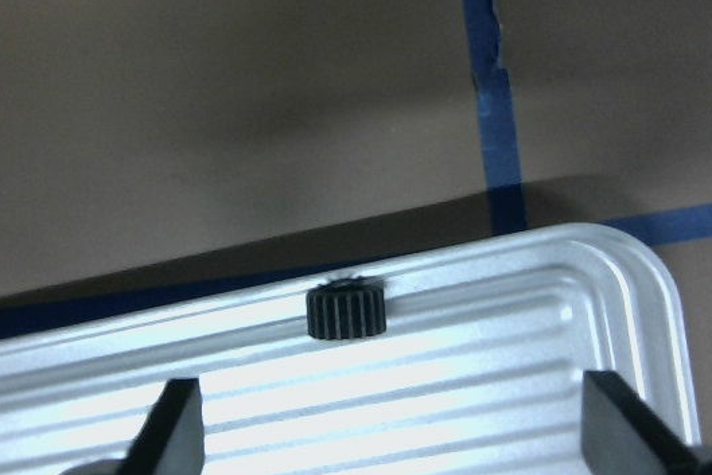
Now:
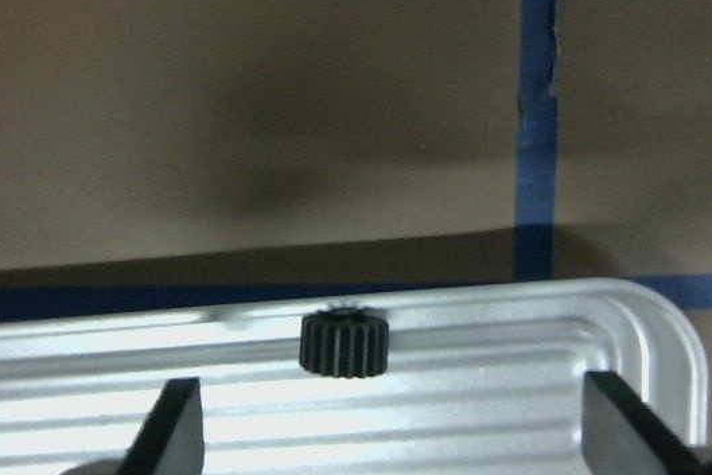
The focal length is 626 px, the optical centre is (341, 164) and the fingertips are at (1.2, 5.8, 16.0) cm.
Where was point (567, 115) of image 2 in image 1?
[518, 83]
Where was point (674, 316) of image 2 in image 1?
[642, 251]
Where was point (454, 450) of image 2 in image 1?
[463, 400]
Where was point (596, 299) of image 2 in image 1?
[572, 245]
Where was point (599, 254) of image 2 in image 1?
[568, 205]
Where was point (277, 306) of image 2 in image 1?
[283, 285]
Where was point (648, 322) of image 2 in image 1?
[621, 260]
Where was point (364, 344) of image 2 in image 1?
[361, 308]
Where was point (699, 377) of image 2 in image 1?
[673, 303]
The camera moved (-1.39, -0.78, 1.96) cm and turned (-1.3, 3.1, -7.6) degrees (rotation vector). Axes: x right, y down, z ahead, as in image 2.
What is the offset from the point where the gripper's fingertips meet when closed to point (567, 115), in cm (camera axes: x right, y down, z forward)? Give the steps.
Same point in image 1: (518, 83)
Lens distortion: small
Without the rotation = (518, 83) rotated by (1.3, -3.1, 7.6) degrees = (492, 91)
Shift in x = 492 - 567 = -75 px
Pixels from centre = 492 - 341 = 151 px
Depth = (focal length * move right - pixels from centre * move ahead) / shift = (626 * (-1.39) - 151 * 1.96) / (-75) = (-870.14 - 295.96) / (-75) = -1166.1 / (-75) = 15.5 cm
Right of the camera = (x - centre x) * depth / focal length = (567 - 341) * 15.5 / 626 = 5.6 cm
Down from the camera = (y - centre y) * depth / focal length = (115 - 164) * 15.5 / 626 = -1.2 cm
Offset = (right, down, depth) - fingertips = (5.6, -1.2, 15.5) - (1.2, 5.8, 16.0) = (4.4, -7.0, -0.5) cm
If I closed now, would that point be between the fingertips? no
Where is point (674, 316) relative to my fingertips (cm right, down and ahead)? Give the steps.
Same point in image 1: (642, 251)
Lens distortion: small
Without the rotation = (642, 251) rotated by (1.3, -3.1, 7.6) degrees = (588, 270)
Shift in x = 588 - 674 = -86 px
Pixels from centre = 588 - 341 = 247 px
Depth = (focal length * move right - pixels from centre * move ahead) / shift = (626 * (-1.39) - 247 * 1.96) / (-86) = (-870.14 - 484.12) / (-86) = -1354.26 / (-86) = 15.7 cm
Right of the camera = (x - centre x) * depth / focal length = (674 - 341) * 15.7 / 626 = 8.4 cm
Down from the camera = (y - centre y) * depth / focal length = (316 - 164) * 15.7 / 626 = 3.8 cm
Offset = (right, down, depth) - fingertips = (8.4, 3.8, 15.7) - (1.2, 5.8, 16.0) = (7.2, -2.0, -0.3) cm
If I closed now, would that point be between the fingertips? no
